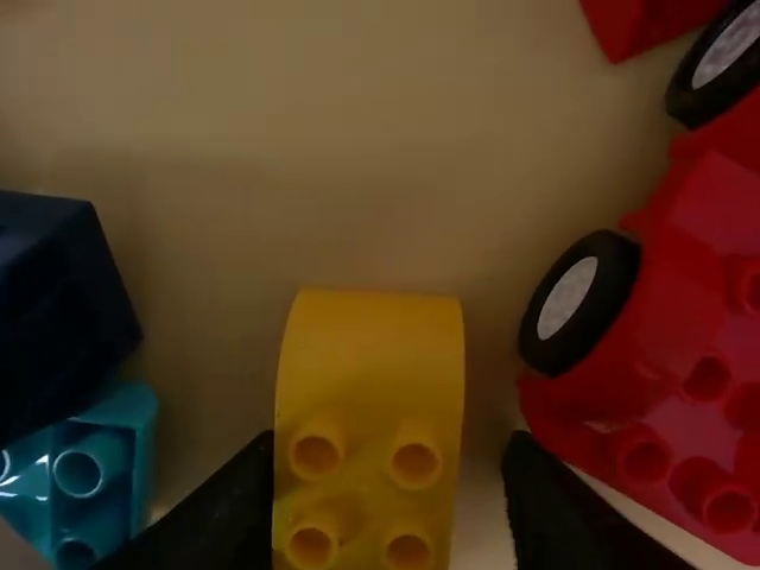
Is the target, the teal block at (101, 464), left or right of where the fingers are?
left

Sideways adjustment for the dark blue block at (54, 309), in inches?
left: 2.2 in

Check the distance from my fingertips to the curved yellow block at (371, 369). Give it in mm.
28 mm

